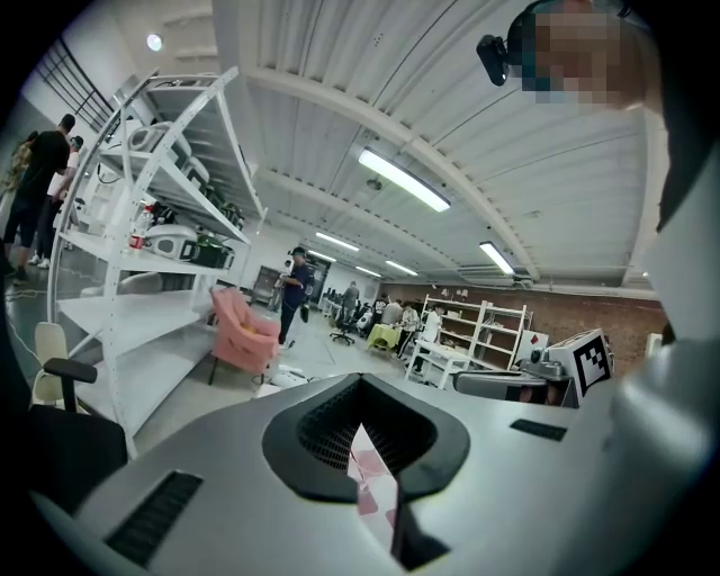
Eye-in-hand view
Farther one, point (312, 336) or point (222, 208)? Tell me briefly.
Farther: point (312, 336)
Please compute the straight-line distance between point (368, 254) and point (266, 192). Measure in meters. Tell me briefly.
Close to 3.24 meters.
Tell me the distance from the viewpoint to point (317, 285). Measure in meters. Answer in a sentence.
That's 5.44 meters.
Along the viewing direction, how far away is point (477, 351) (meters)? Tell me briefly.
3.45 meters or so.
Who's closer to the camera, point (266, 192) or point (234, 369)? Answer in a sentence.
The nearer one is point (234, 369).
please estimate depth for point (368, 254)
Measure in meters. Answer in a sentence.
The depth is 5.05 meters.
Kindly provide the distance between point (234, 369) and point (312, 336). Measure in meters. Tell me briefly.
Looks like 2.17 meters.
